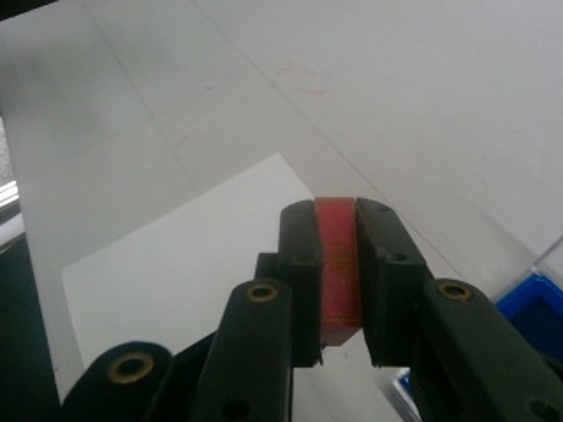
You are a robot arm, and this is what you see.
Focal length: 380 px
Check if the blue box @ (555, 320) is closer to camera than the thin red block @ (336, 264). True or false?
false

How far would I have to move to get from the point at (53, 76) to the blue box @ (555, 320) in a straight line (metres)? Digits only.
0.407

The point at (51, 141) closer than the point at (7, 366)? True or false?
false

Which one's nearer, the point at (497, 46) or the point at (53, 76)?
point at (497, 46)

what is distance between the point at (291, 234) and the thin red block @ (336, 264)
Give it in metres. Digits only.
0.015

